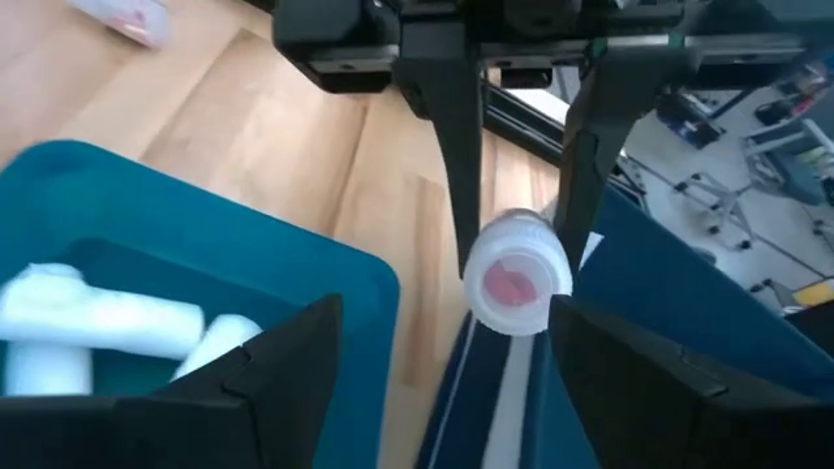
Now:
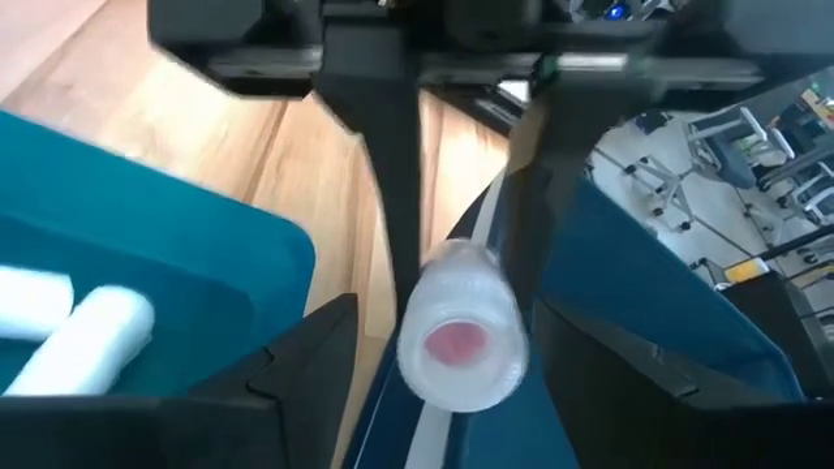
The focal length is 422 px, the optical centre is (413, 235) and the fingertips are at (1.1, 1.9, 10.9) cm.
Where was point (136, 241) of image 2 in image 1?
[246, 275]
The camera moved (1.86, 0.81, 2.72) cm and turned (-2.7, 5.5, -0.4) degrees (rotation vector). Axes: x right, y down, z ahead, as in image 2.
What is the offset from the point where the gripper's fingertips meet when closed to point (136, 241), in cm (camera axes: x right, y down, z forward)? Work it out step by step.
Match in image 1: (246, 275)
Lens distortion: small
With the camera's turn undone = (246, 275) rotated by (2.7, -5.5, 0.4) degrees = (198, 255)
Parallax in x = 198 - 136 = 62 px
Pixels from centre = 198 - 413 = -215 px
Depth = (focal length * move right - pixels from centre * move ahead) / parallax = (422 * 1.86 - (-215) * 2.72) / 62 = (784.92 - (-584.8)) / 62 = 1369.72 / 62 = 22.1 cm
Right of the camera: about -14.7 cm
Down from the camera: about 0.3 cm
Offset = (right, down, depth) - fingertips = (-14.7, 0.3, 22.1) - (1.1, 1.9, 10.9) = (-15.8, -1.6, 11.2) cm
Between the fingers? no
